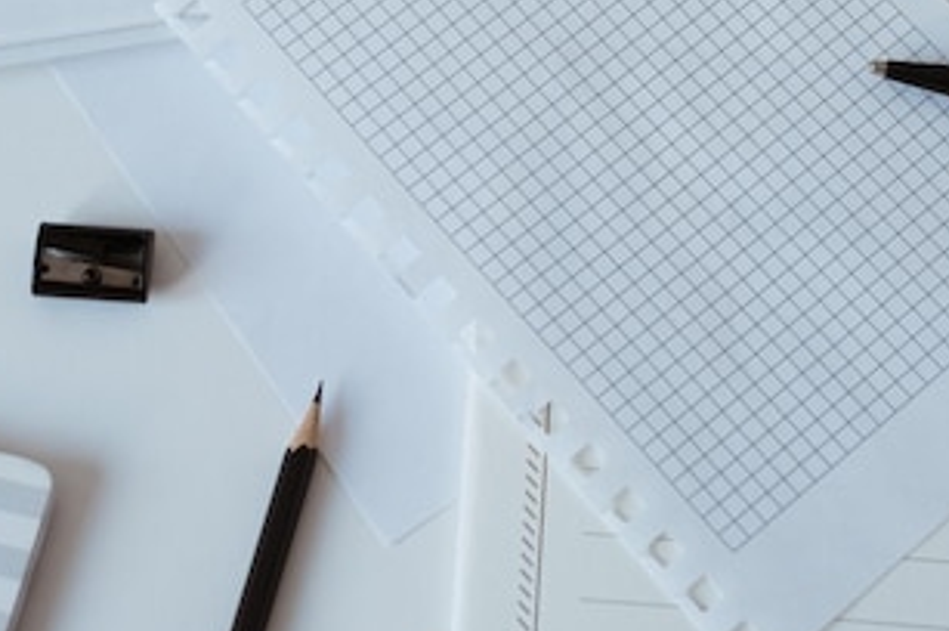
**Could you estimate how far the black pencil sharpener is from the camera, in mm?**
Approximately 707 millimeters.

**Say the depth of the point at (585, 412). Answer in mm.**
The camera is 688 millimeters from the point at (585, 412).

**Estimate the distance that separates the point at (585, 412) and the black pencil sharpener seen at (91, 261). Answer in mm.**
Approximately 120 millimeters.

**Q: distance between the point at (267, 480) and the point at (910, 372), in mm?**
Close to 148 millimeters.

